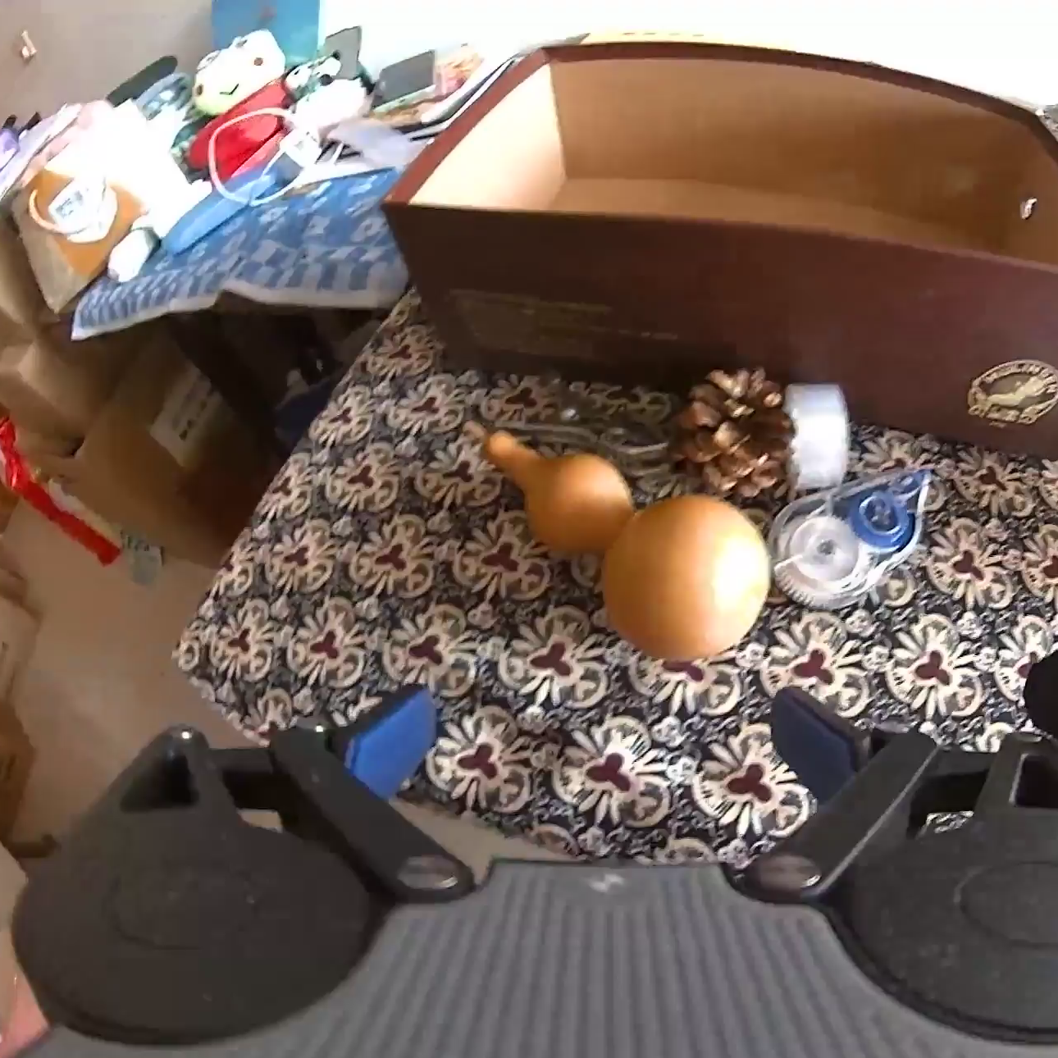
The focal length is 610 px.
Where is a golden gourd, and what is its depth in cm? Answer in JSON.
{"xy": [634, 542], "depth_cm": 19.0}
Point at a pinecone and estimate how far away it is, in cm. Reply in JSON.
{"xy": [732, 431], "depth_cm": 22.5}
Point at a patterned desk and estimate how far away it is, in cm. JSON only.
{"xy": [396, 567], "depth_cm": 25.1}
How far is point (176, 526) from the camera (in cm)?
105.8
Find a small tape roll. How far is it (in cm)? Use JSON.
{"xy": [818, 431], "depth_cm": 21.6}
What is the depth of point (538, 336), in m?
0.256
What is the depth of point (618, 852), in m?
0.188
